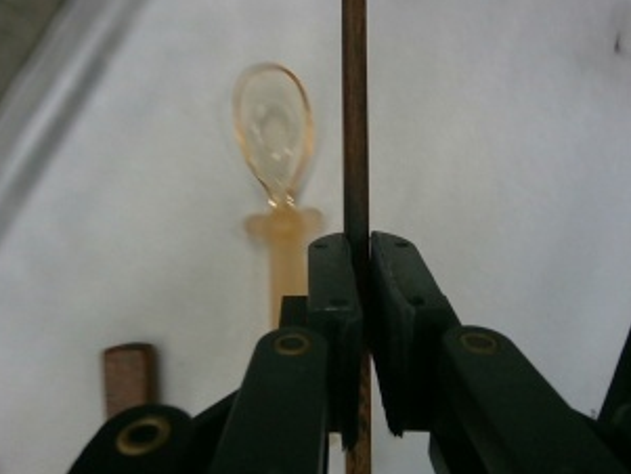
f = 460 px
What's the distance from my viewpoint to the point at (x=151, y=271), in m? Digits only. 0.163
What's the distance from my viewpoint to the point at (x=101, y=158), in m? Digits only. 0.168
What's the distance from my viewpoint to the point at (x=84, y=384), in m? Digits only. 0.156
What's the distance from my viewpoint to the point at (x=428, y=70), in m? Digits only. 0.181
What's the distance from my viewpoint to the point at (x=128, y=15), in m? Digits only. 0.176
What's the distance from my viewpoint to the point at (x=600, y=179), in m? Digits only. 0.179
